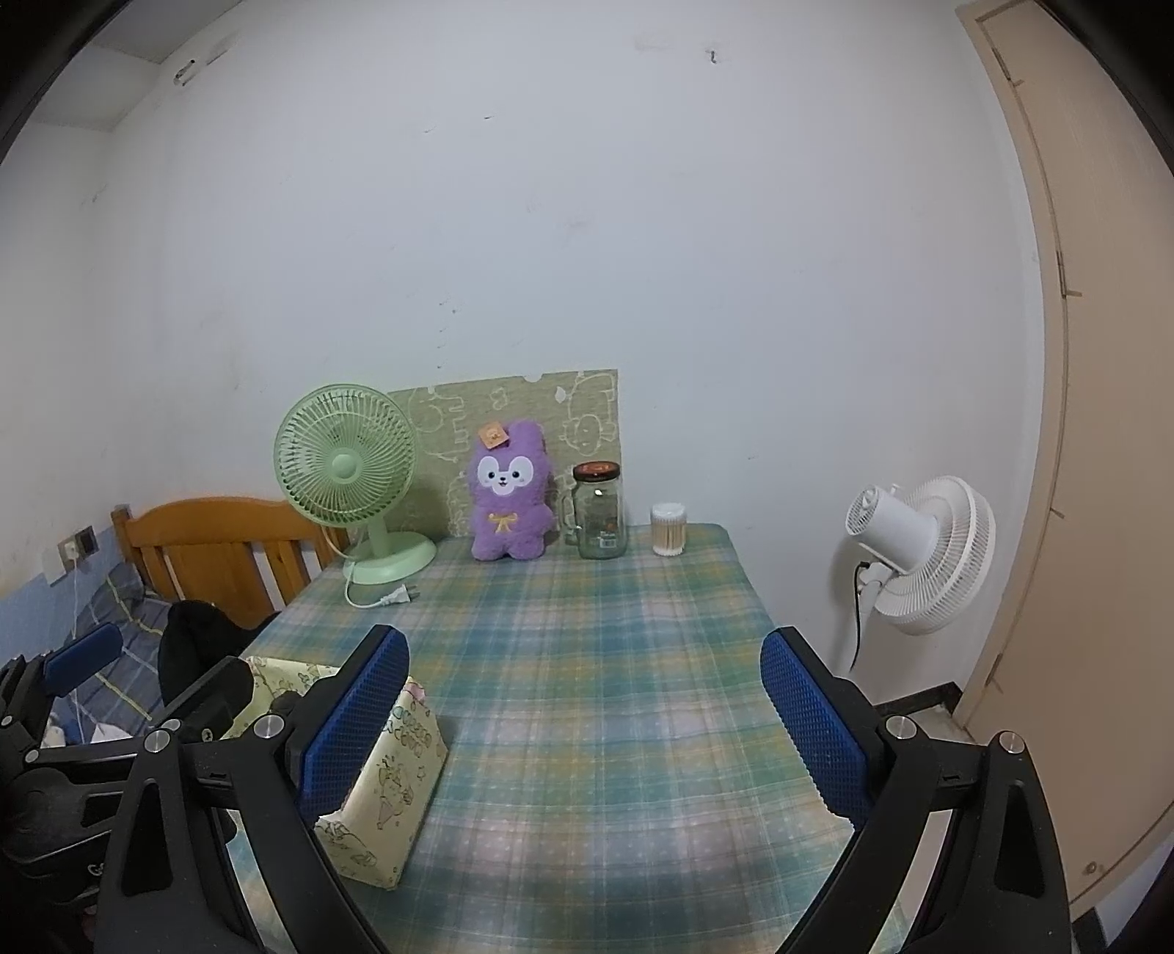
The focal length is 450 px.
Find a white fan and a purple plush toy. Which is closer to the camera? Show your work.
White fan: pixel (931, 538), depth ~ 59.1 cm
Purple plush toy: pixel (511, 521), depth ~ 70.7 cm
Depths: 59.1 < 70.7
Closer: white fan
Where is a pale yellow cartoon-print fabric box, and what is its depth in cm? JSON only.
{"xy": [368, 839], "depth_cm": 20.6}
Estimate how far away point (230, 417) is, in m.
0.759
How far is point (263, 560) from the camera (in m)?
0.867
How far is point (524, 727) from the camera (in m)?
0.395
